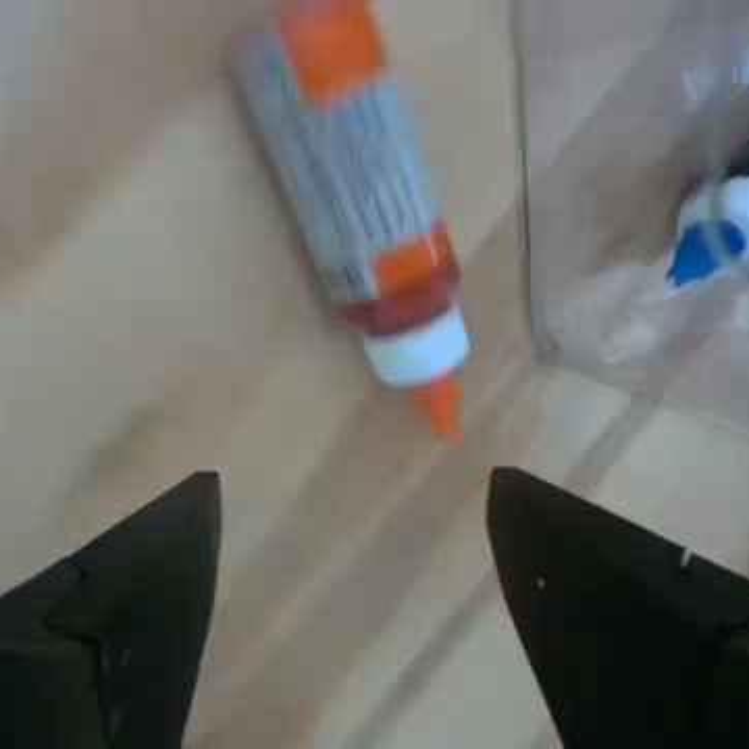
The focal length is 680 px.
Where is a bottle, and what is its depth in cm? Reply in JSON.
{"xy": [319, 86], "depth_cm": 16.4}
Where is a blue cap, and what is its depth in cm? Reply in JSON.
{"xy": [693, 261], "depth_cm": 24.6}
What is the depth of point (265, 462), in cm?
20.6
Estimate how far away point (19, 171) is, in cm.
16.4
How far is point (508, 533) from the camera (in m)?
0.098
